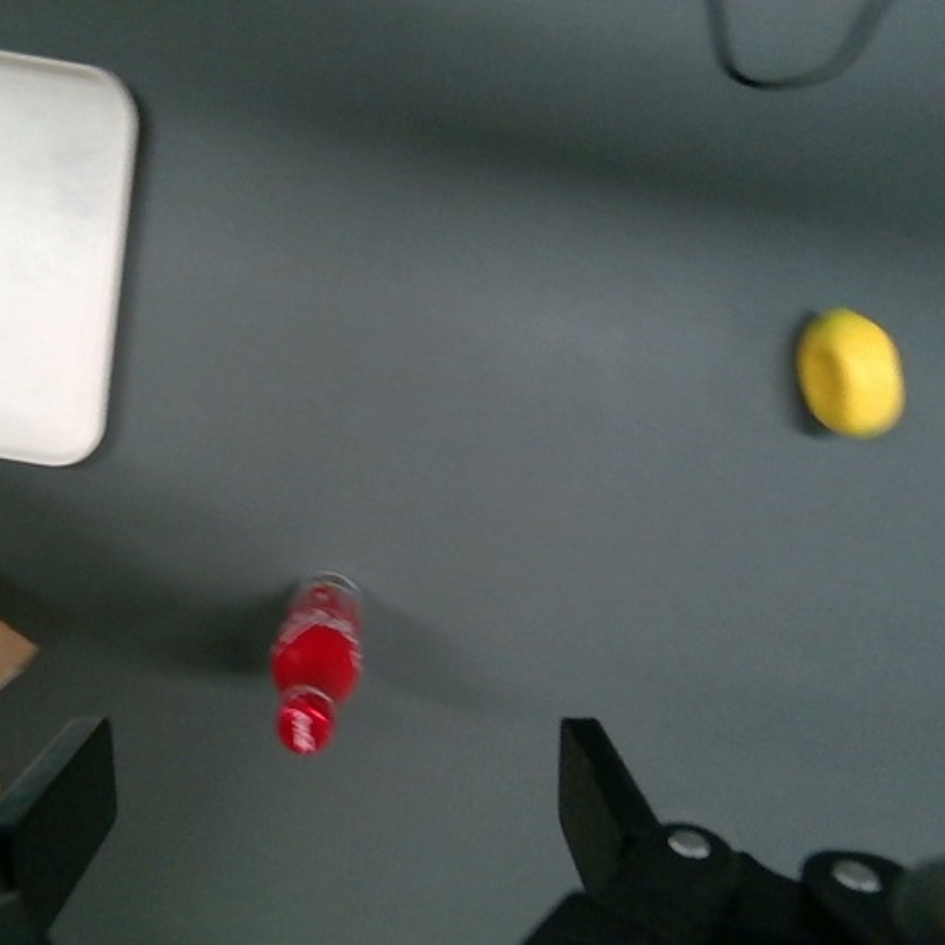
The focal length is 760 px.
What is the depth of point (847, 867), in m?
0.09
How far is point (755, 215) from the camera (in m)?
0.52
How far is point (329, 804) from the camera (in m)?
0.59
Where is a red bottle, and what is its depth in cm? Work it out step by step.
Location: (314, 662)
Endpoints: (270, 665), (361, 665)
Apparent size = 361 - 270 = 91 px
Physical size: about 5.4 cm
Distance = focal length * physical size / apparent size = 760 * 5.4 / 91 = 45.1 cm
